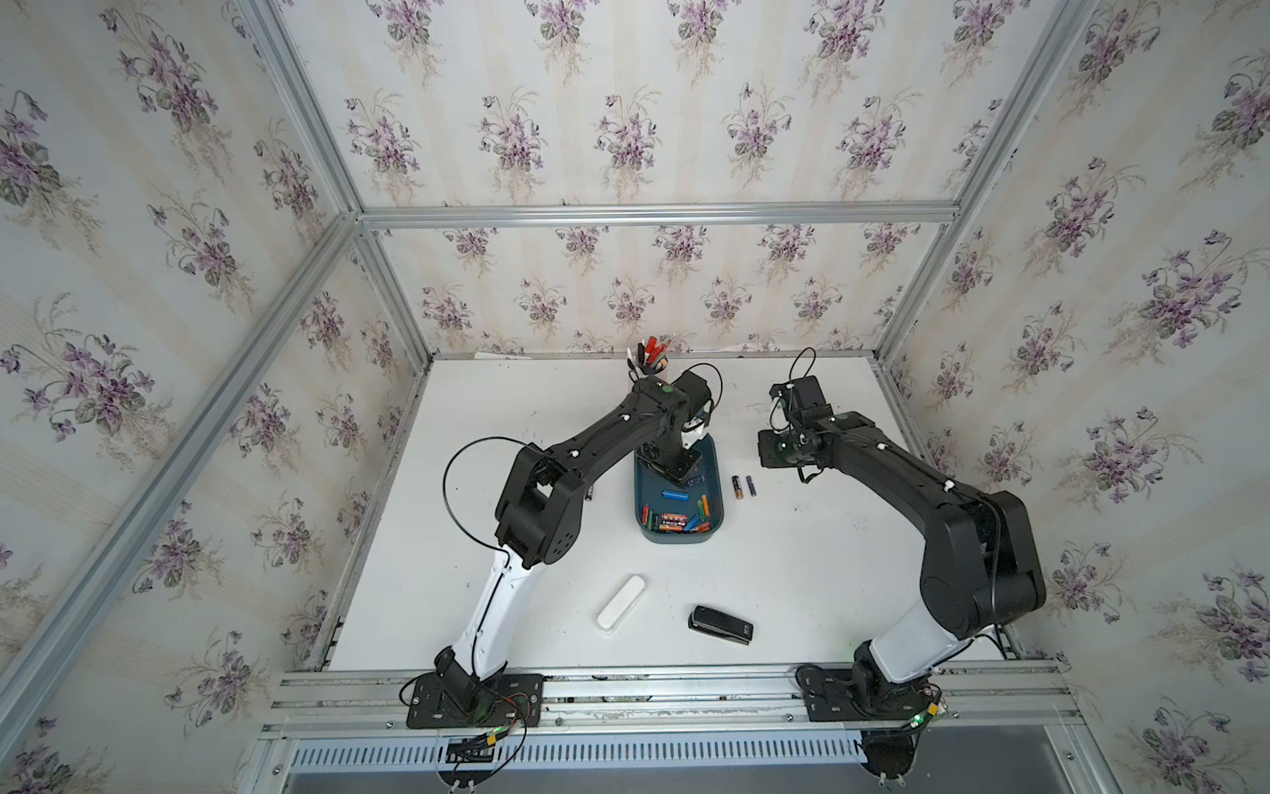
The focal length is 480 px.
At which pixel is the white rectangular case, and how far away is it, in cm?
(630, 591), 82.7 cm
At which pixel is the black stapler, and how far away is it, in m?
(703, 618), 0.797 m
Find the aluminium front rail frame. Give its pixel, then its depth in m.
(1007, 726), 0.759 m
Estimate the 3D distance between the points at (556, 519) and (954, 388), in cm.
92.3
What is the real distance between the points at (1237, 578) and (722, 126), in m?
0.949
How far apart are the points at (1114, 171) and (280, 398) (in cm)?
131.9
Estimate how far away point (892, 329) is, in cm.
120.3
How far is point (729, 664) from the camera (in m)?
0.787
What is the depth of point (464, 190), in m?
0.941
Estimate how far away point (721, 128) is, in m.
0.875
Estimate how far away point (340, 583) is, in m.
0.909
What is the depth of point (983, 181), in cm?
90.0
